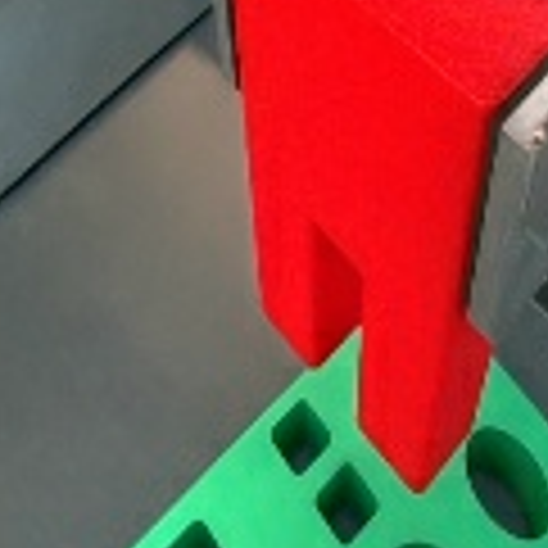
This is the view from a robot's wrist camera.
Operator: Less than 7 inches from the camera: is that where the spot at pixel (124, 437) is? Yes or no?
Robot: no
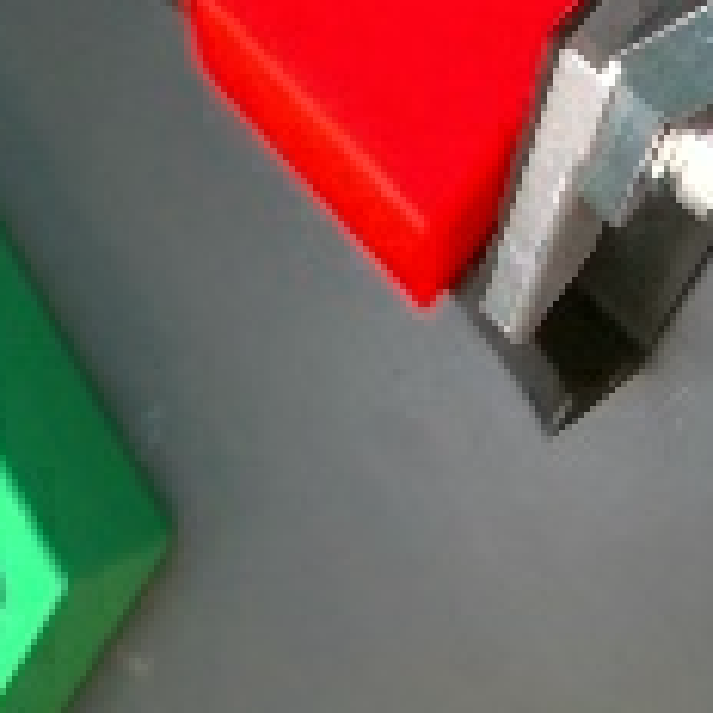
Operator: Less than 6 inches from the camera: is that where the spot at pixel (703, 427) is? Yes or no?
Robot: no
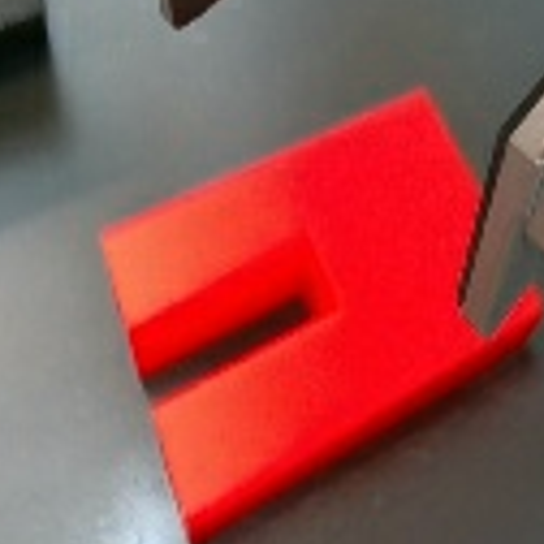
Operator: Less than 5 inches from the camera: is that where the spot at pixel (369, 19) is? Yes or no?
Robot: no
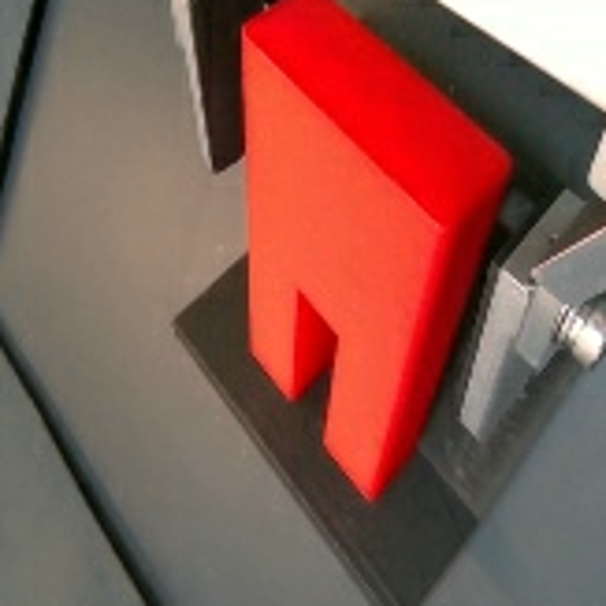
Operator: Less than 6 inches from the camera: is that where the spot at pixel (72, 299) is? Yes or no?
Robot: no
